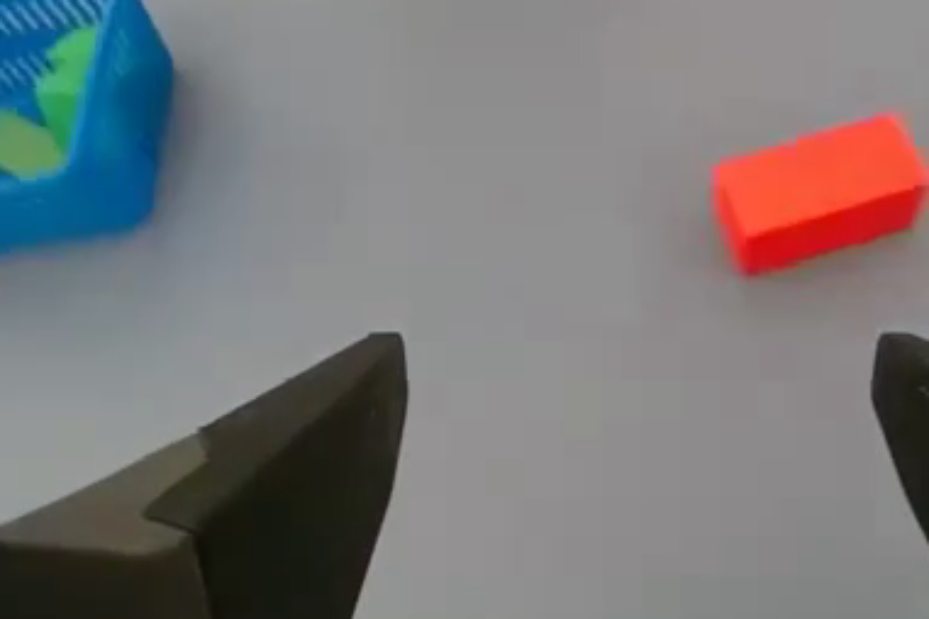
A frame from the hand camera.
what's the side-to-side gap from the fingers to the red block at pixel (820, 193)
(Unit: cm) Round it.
right: 7 centimetres

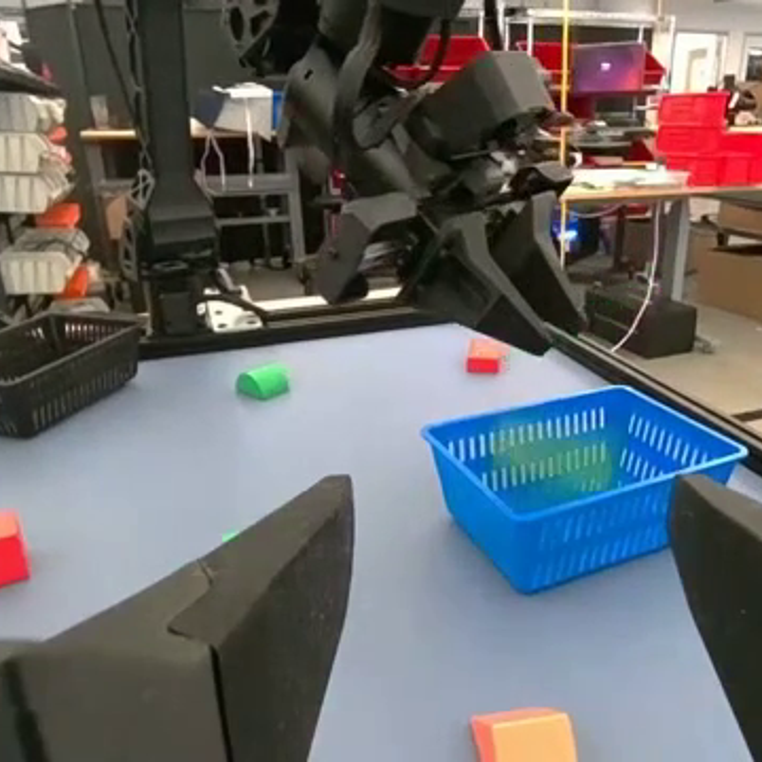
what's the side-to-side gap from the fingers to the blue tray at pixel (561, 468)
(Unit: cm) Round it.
right: 6 centimetres

